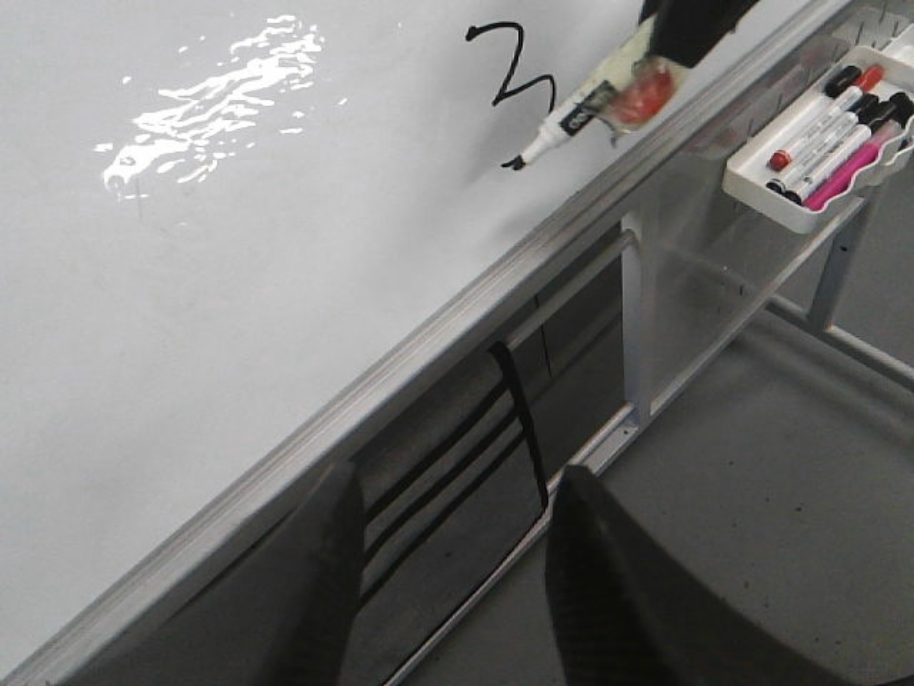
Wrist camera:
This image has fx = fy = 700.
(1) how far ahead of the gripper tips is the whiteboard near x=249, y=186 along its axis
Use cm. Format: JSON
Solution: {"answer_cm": 21.5}
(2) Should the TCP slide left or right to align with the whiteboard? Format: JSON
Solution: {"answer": "left"}
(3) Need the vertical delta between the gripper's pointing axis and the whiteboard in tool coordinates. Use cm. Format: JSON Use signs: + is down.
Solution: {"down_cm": -1.5}
